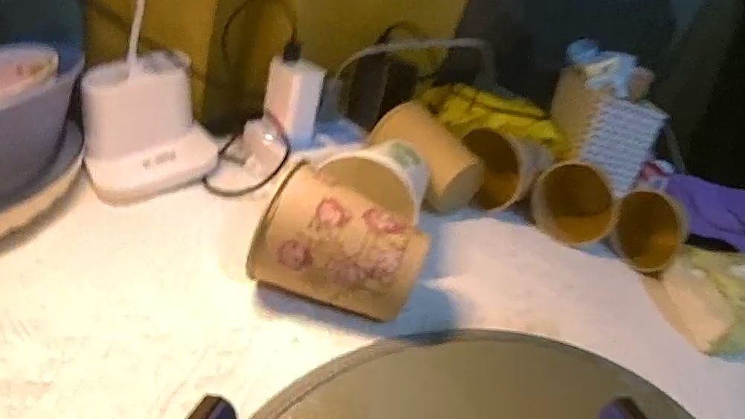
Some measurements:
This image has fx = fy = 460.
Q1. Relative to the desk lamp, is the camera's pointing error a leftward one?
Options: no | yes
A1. no

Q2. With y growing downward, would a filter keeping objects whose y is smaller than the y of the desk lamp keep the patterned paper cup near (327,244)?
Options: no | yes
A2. no

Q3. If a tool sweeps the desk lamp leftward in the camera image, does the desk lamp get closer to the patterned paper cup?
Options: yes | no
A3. no

